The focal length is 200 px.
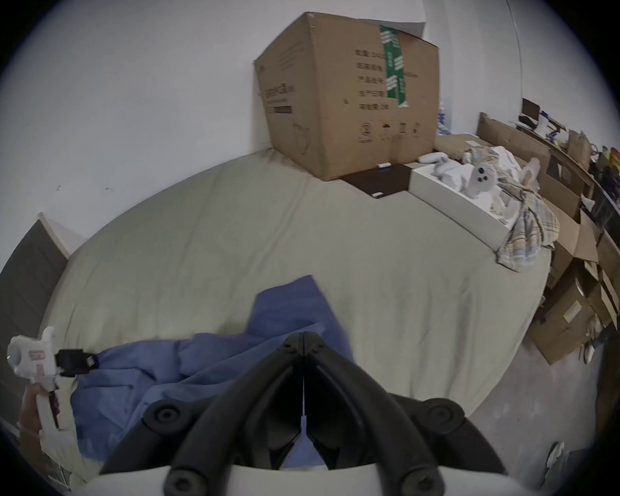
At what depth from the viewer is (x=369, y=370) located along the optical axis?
193 mm

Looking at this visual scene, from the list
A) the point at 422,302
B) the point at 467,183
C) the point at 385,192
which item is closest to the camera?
the point at 422,302

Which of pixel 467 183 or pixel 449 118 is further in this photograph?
pixel 449 118

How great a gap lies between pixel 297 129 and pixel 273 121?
30.0 cm

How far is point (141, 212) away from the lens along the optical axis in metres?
0.65

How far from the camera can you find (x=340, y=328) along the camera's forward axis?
23.5 cm

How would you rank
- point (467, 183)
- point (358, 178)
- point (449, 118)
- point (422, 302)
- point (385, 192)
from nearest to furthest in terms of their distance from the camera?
point (422, 302) < point (467, 183) < point (385, 192) < point (358, 178) < point (449, 118)

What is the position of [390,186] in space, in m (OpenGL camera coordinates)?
(0.221, 0.170, -0.497)

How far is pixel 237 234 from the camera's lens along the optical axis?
1.338 ft

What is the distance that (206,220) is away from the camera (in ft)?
1.56

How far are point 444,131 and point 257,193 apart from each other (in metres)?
1.16

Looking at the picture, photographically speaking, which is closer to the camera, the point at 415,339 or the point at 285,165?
the point at 415,339

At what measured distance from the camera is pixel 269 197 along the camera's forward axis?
1.688 ft

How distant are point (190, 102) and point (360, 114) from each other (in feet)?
2.58

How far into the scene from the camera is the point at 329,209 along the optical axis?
0.44m

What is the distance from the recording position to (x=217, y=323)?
0.839 ft

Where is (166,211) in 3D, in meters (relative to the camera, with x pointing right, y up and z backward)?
(-0.516, 0.137, -0.578)

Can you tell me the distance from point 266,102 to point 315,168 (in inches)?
20.97

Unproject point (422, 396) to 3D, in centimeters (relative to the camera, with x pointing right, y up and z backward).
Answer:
(13.3, -16.9, -15.8)

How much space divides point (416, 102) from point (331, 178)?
423 millimetres

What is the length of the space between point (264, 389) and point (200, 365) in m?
0.21

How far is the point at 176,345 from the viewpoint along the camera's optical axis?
0.700 ft
